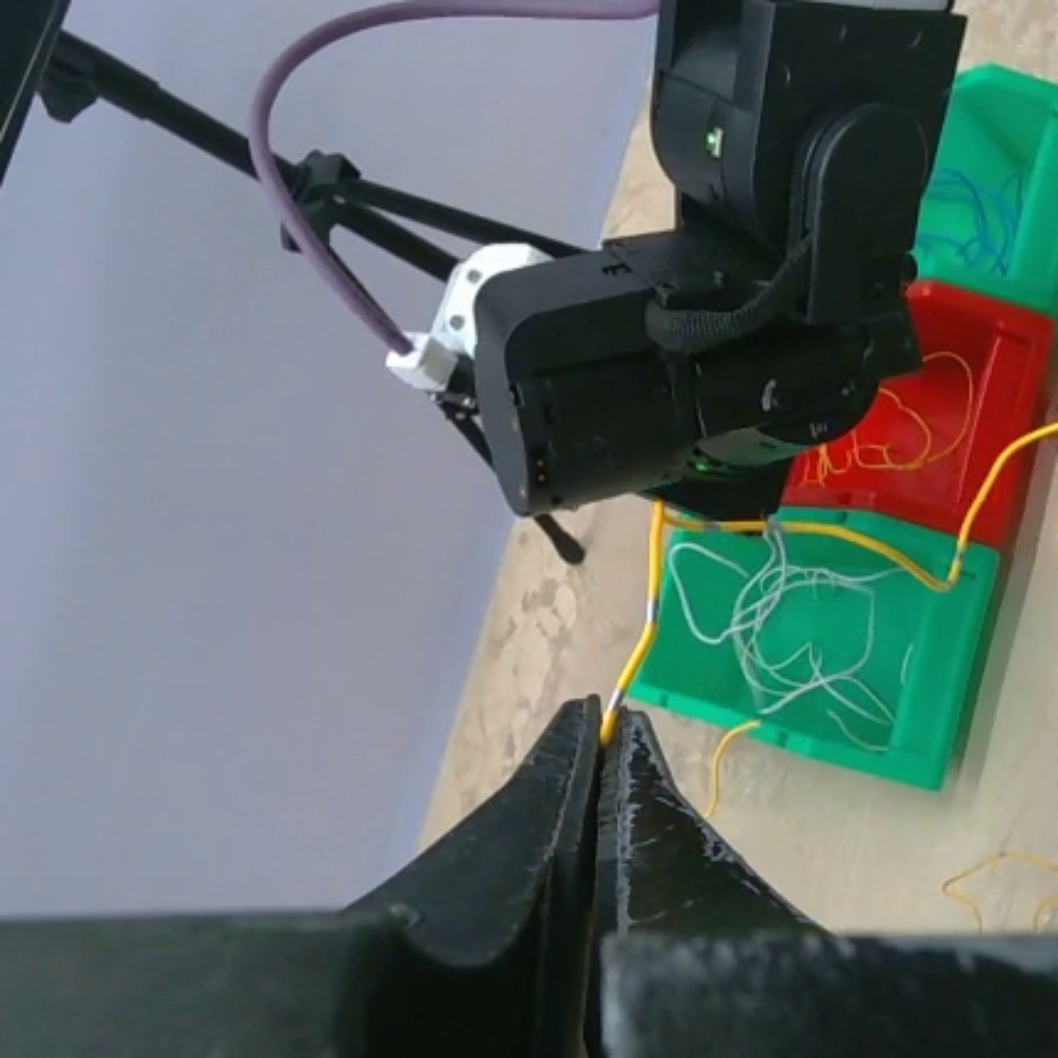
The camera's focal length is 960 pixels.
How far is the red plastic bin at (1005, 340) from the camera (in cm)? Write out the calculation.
Real size ≈ 12.5 cm
Edge pixels: (872, 510), (1008, 305)
Size in pixels = √((1008 − 872)² + (510 − 305)²) = 246 px
Distance from the camera = focal length × real size ÷ size in pixels = 960 × 12.5 ÷ 246 = 48.8 cm
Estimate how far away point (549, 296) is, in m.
0.258
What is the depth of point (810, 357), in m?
0.285
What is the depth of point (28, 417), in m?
0.660
